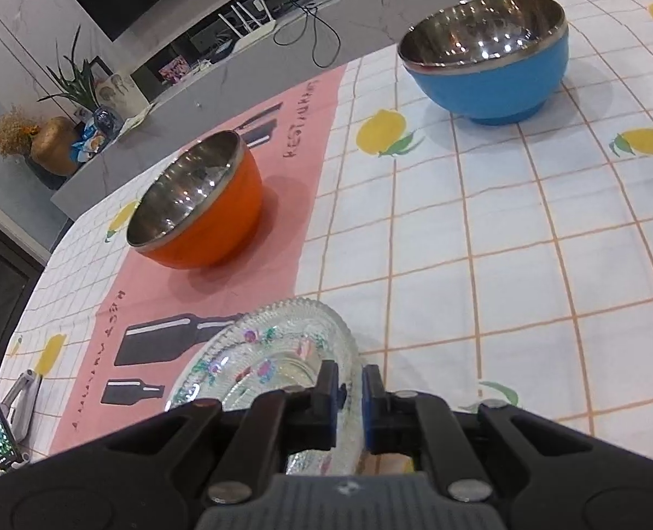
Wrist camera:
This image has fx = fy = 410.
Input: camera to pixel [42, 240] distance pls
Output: 225.1 centimeters
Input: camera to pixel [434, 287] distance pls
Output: 22.1 centimeters
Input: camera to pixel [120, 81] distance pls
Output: 173.7 centimeters
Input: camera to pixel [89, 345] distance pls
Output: 40.6 centimeters
